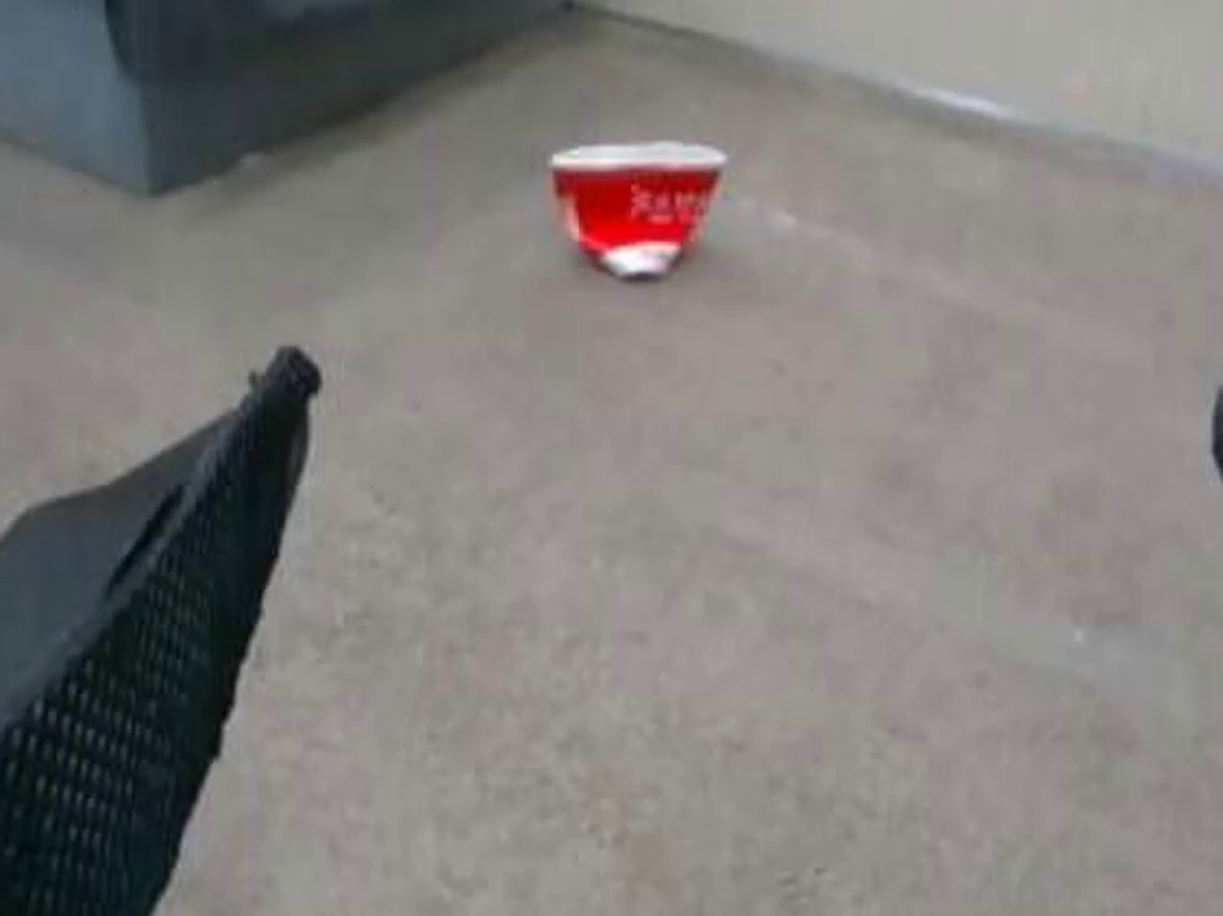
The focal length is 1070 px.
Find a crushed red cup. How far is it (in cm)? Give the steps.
Location: (636, 201)
Edge pixels: (560, 211), (706, 211)
Apparent span = 706 - 560 = 146 px
True span: about 13.2 cm
Distance from the camera = focal length * true span / apparent span = 1070 * 13.2 / 146 = 96.7 cm
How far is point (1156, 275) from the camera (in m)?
1.053
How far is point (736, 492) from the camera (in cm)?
73.7
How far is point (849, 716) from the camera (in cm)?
58.5
